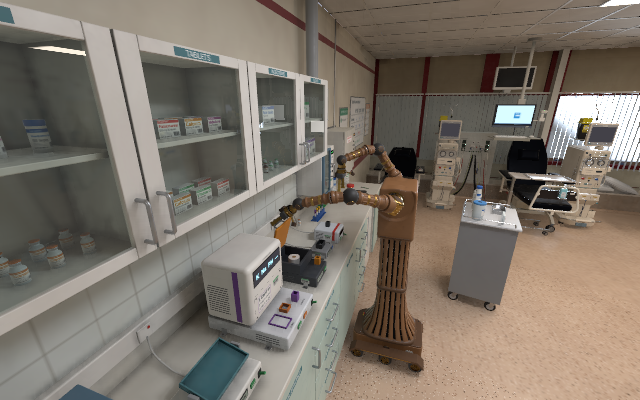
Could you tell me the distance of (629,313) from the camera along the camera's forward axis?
2.684 m

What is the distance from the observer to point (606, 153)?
4.178m

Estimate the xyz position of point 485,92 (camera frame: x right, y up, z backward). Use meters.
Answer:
(3.261, 2.118, -5.480)

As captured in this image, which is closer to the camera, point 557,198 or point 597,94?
point 557,198

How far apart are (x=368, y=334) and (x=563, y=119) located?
5.866 metres

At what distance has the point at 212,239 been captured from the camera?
1520mm

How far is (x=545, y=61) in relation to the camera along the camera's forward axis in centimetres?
508.3

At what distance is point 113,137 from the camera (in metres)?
0.657

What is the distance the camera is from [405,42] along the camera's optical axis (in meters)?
4.298

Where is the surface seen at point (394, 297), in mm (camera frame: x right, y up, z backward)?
(543, -710, -2026)

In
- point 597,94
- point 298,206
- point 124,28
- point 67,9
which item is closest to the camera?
point 67,9

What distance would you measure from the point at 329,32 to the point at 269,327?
2.945 metres

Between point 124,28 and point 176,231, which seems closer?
point 176,231

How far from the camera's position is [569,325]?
254.0 centimetres

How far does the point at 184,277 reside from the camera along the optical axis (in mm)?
1353

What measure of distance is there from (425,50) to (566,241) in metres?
3.796

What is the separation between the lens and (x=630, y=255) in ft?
12.150

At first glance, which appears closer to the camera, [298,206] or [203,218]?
[203,218]

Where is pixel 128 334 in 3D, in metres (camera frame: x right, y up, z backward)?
(-0.732, -0.514, -1.064)

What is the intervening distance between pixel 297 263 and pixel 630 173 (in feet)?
22.756

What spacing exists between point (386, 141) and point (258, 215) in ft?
16.328

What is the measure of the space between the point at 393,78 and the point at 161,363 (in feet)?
20.490

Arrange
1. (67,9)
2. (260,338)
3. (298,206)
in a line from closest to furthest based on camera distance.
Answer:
1. (67,9)
2. (260,338)
3. (298,206)
